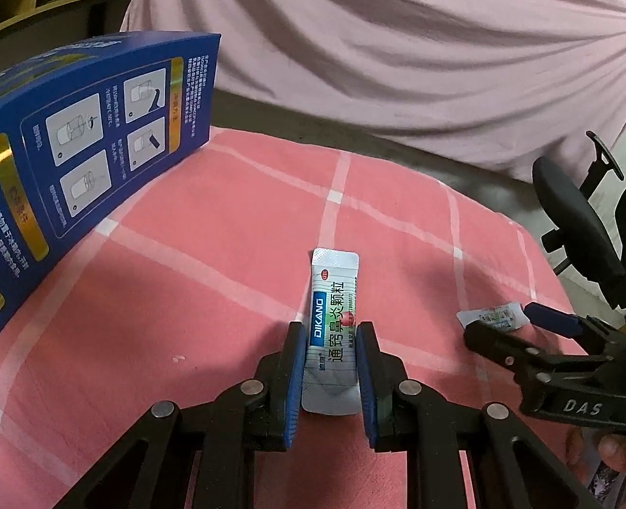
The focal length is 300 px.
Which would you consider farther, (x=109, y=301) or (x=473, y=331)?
(x=473, y=331)

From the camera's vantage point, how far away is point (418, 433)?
5.6 cm

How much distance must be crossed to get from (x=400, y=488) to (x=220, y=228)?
0.14m

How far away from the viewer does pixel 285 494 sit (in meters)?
0.07

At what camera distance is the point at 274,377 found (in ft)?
0.26

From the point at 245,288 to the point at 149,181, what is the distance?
8.2 cm

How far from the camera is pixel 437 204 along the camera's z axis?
9.32 inches

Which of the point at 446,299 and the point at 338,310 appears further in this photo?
the point at 446,299

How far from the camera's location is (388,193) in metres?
0.22

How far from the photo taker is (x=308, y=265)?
0.15 meters

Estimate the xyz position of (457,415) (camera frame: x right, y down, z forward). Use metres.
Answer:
(0.037, 0.042, 0.062)

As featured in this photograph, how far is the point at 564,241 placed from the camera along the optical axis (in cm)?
59.6

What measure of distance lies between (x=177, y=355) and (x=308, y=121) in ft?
3.30

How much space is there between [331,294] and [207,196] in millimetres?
85

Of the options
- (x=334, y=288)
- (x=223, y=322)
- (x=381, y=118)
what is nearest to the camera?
(x=223, y=322)

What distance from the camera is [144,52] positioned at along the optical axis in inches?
3.40

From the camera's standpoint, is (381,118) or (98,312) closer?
(98,312)

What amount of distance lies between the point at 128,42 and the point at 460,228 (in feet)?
0.89

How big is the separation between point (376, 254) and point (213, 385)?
119mm

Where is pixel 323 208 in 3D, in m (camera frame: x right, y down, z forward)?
(0.007, -0.029, 0.186)

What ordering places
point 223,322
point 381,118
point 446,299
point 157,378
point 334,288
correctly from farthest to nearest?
point 381,118
point 446,299
point 334,288
point 223,322
point 157,378

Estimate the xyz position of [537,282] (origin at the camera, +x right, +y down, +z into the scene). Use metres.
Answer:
(0.224, 0.028, 0.230)

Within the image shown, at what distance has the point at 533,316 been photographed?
186 millimetres
